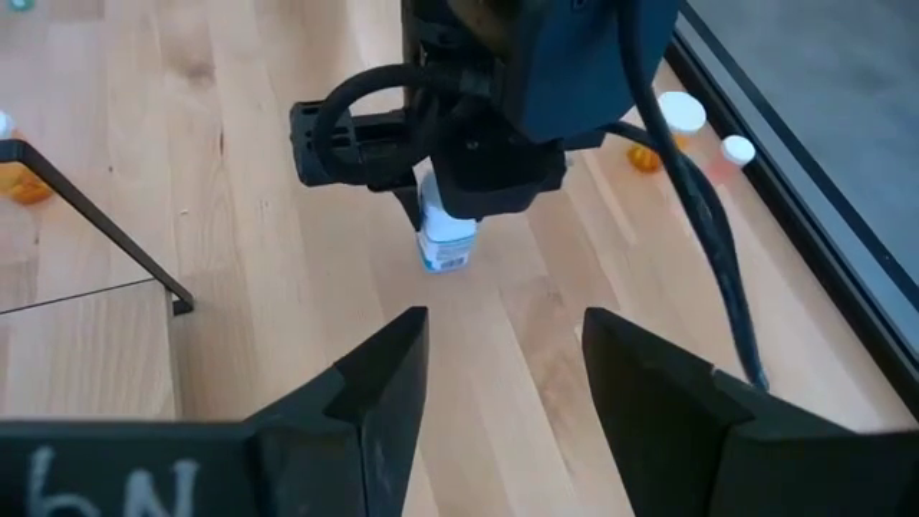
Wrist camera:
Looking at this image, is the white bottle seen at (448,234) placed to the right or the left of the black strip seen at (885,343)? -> left
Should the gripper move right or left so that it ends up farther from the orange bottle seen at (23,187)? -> right
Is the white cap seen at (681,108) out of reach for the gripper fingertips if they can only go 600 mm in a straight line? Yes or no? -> no
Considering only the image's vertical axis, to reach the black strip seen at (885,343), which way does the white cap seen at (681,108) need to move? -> down
